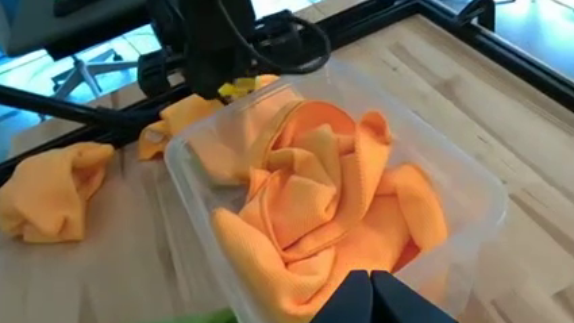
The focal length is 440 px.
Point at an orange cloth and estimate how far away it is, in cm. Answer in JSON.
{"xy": [338, 215], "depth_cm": 32.8}
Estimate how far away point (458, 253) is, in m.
0.262
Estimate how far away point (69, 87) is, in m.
2.595
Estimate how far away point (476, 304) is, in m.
0.395
